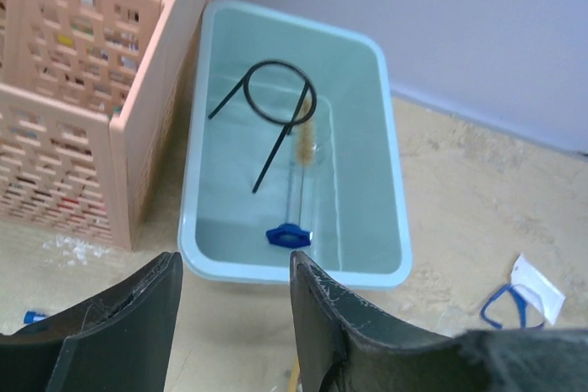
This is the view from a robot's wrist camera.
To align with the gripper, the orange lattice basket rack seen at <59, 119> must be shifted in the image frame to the right.
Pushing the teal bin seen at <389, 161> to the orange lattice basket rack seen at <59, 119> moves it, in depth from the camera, closer
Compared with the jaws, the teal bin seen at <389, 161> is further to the right in the image.
